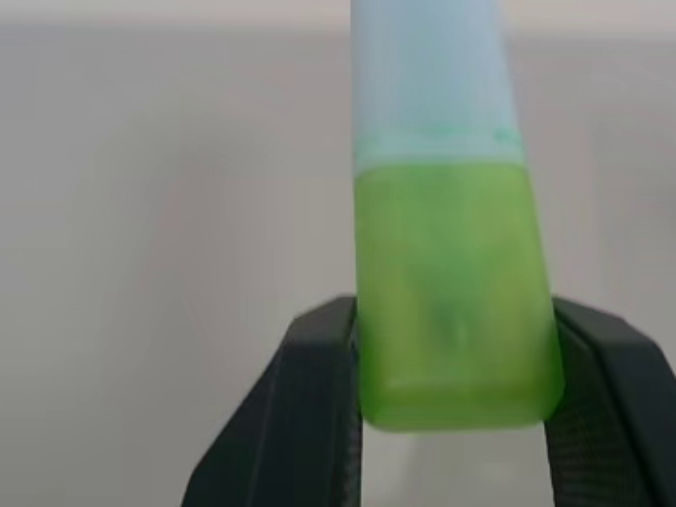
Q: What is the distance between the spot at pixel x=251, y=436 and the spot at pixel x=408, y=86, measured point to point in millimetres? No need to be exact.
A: 66 mm
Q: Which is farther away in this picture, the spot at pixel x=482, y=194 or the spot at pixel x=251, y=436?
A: the spot at pixel x=482, y=194
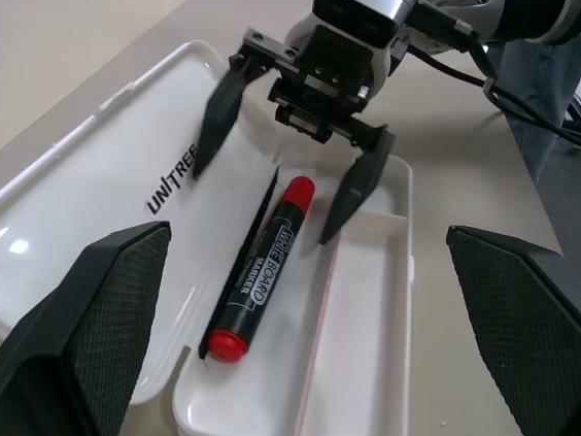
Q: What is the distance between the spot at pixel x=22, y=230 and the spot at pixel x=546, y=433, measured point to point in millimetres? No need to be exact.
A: 157 mm
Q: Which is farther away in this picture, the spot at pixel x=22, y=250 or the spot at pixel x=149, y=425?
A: the spot at pixel x=149, y=425
